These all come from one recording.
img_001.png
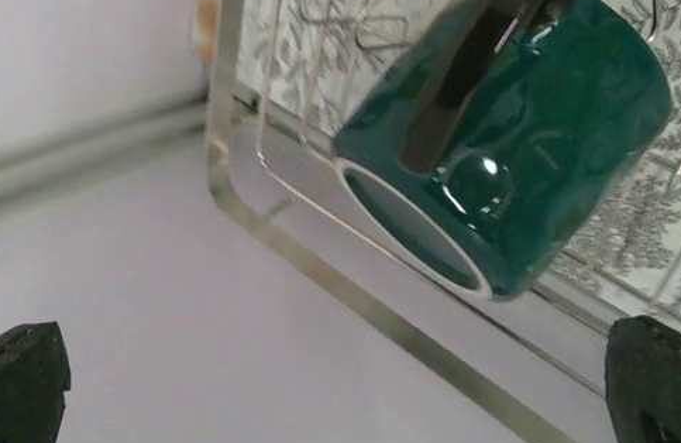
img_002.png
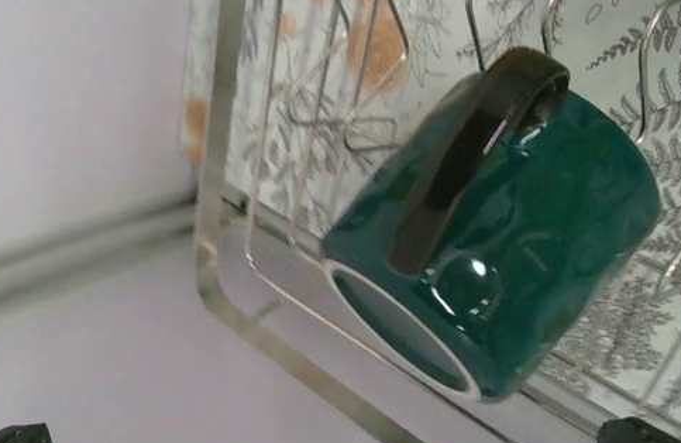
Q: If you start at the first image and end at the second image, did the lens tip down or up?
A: up
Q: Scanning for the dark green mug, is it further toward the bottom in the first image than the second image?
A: no
